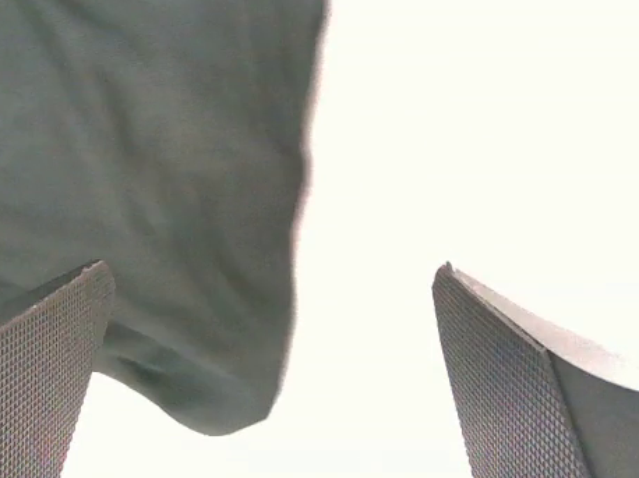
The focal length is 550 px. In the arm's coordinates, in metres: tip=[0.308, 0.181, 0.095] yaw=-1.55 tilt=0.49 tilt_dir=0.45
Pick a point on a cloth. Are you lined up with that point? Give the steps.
Cloth: pixel (84, 108)
Spot straight below the gripper: (323, 166)
Gap right in the image ≈ -0.102 m
Gap up in the image ≈ 0.021 m
Image right, in the arm's axes = (cos(yaw), sin(yaw)) = (cos(-1.55), sin(-1.55)) = (0.021, -1.000)
Image up, in the arm's axes = (-sin(yaw), cos(yaw)) = (1.000, 0.021)
Move = gap right × image right + gap up × image up = -0.102 × (0.021, -1.000) + 0.021 × (1.000, 0.021) = (0.019, 0.102) m
Target = tip + move = (0.308, 0.181) + (0.019, 0.102) = (0.327, 0.283) m
Distance to move = √(0.019² + 0.102²) = 0.104 m
Lined up (within 0.02 m)? 0.104 ≥ 0.02, so no
